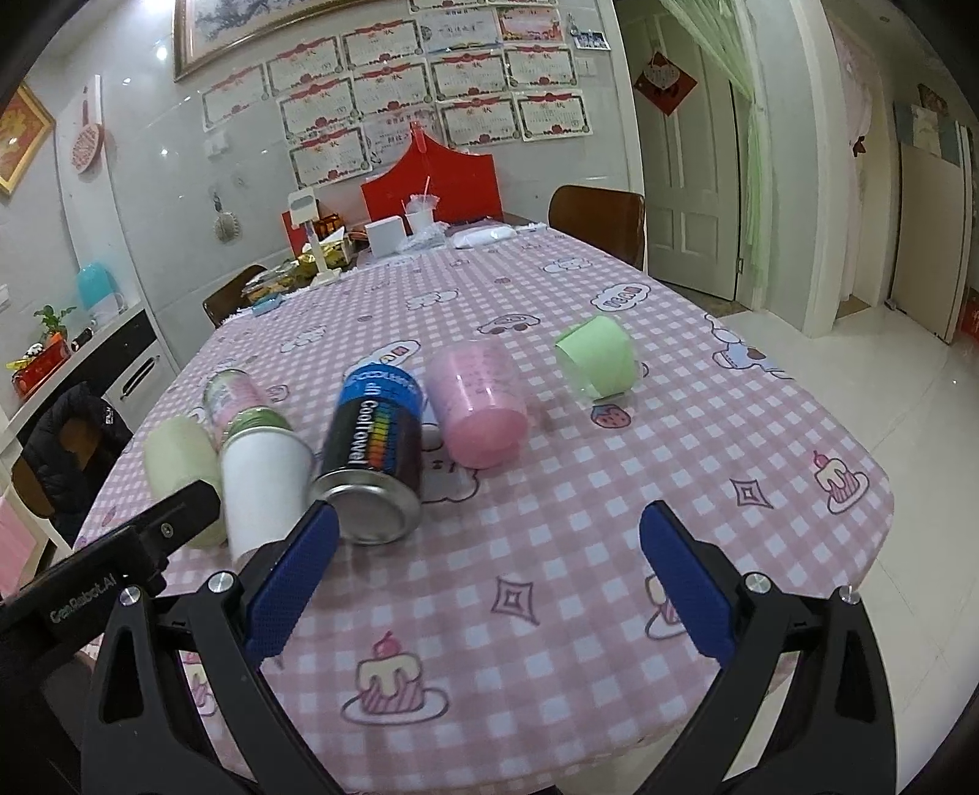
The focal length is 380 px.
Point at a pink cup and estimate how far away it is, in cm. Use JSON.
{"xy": [470, 379], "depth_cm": 24.0}
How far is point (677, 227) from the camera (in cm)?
196.2
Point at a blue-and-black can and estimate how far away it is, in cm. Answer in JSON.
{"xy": [368, 479], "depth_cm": 18.0}
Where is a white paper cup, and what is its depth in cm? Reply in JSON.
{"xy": [267, 465], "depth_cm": 20.0}
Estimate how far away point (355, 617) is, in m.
0.174
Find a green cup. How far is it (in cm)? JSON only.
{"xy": [596, 357], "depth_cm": 25.6}
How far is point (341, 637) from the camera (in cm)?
16.4
